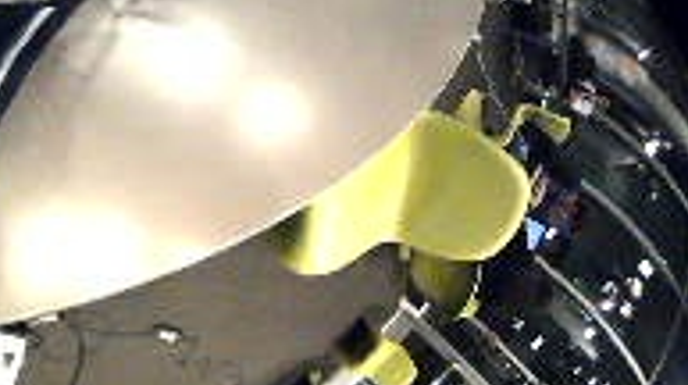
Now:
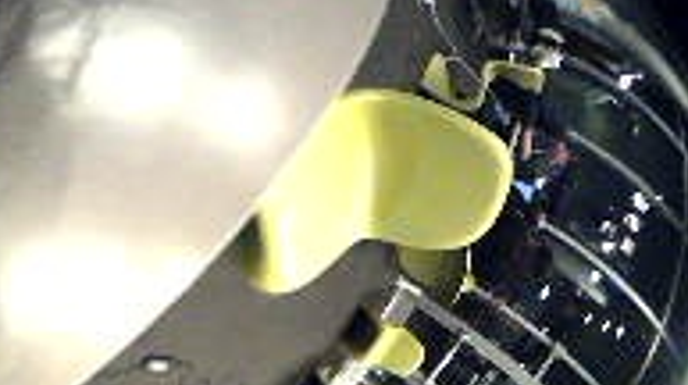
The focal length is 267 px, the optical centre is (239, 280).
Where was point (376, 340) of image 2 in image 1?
[371, 353]
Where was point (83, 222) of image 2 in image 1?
[313, 111]
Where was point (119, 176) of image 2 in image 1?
[338, 94]
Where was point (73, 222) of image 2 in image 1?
[308, 108]
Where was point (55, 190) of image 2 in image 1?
[310, 83]
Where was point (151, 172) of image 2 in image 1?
[351, 101]
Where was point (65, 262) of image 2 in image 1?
[293, 131]
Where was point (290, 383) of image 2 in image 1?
[282, 381]
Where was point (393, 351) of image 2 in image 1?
[386, 366]
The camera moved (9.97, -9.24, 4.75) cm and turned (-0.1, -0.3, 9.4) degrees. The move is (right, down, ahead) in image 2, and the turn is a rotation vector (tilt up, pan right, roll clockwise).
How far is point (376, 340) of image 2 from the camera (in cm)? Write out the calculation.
In image 1: (371, 353)
Lens distortion: too large to triangulate
Depth by eye ≈ 231.9 cm
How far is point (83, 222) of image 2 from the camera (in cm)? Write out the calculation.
In image 1: (313, 111)
Lens distortion: too large to triangulate
Depth by eye ≈ 10.7 cm
